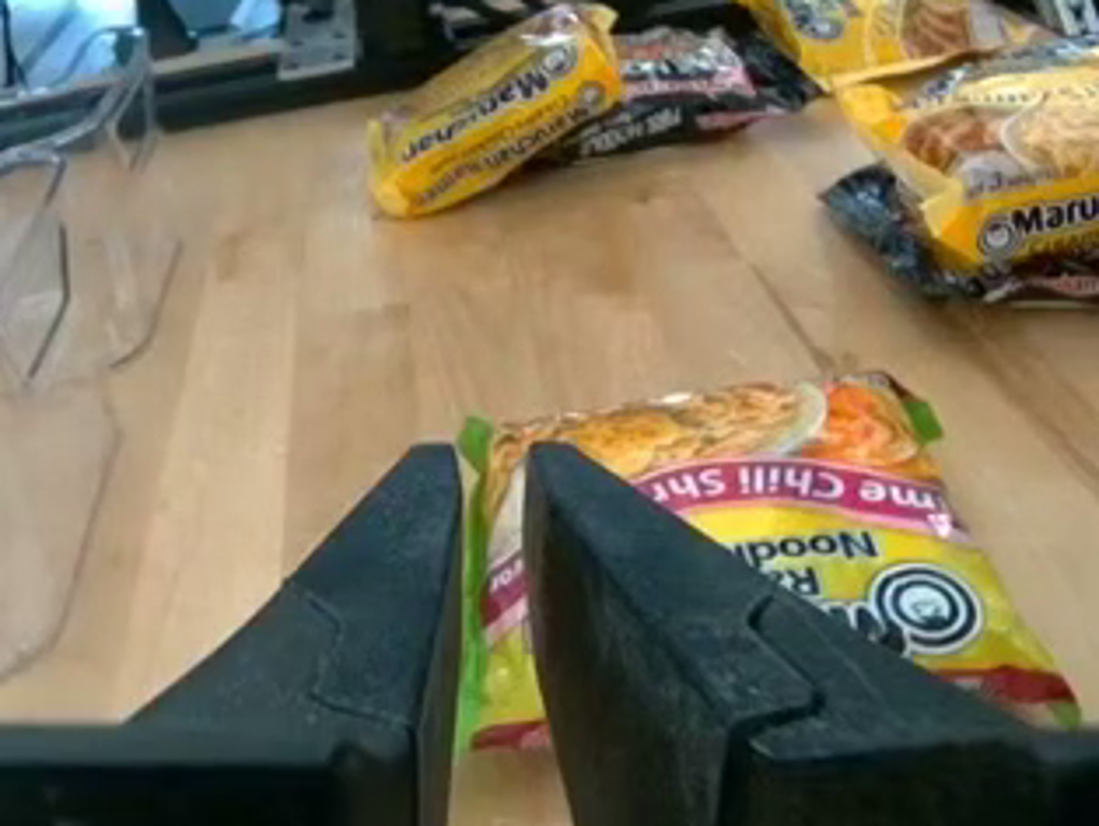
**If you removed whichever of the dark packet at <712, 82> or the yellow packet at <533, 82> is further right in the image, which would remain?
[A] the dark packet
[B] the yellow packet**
B

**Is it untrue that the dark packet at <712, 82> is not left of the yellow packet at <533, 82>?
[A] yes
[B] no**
B

